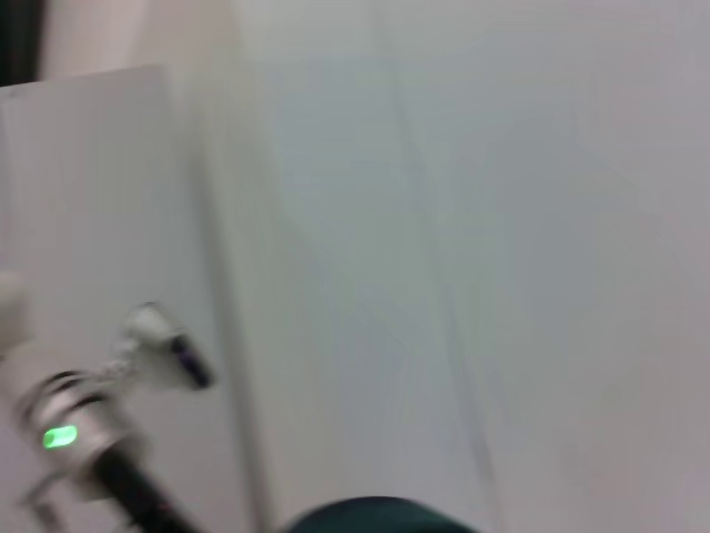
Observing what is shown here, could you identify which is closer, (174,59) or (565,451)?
(565,451)

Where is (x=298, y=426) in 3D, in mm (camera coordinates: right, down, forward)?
(-119, 297, 1261)

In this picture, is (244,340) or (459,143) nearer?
(459,143)

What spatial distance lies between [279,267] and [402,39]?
1.738 ft

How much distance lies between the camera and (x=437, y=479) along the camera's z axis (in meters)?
0.813

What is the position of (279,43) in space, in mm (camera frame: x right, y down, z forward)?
(-124, -334, 1004)

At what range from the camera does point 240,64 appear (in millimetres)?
1193

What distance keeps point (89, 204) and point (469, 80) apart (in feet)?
3.665

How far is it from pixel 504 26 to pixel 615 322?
274 millimetres

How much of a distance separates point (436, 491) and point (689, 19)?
22.91 inches

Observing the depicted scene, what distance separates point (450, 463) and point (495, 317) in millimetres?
213

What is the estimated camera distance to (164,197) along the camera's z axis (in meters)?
1.533

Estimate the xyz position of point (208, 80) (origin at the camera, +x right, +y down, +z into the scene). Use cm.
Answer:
(-31.3, -38.1, 137.1)

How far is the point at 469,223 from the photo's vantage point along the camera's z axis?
0.676 metres

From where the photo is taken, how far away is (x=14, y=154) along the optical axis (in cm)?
148.9

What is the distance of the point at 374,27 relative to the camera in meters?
0.767

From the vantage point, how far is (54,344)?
4.766ft

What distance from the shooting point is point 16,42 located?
10.885 ft

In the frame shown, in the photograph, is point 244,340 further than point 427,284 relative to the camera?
Yes

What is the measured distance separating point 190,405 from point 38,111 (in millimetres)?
729

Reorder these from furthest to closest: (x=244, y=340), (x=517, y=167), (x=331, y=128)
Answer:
(x=244, y=340), (x=331, y=128), (x=517, y=167)

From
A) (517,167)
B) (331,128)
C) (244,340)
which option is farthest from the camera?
(244,340)

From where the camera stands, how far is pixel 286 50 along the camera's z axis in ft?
3.234
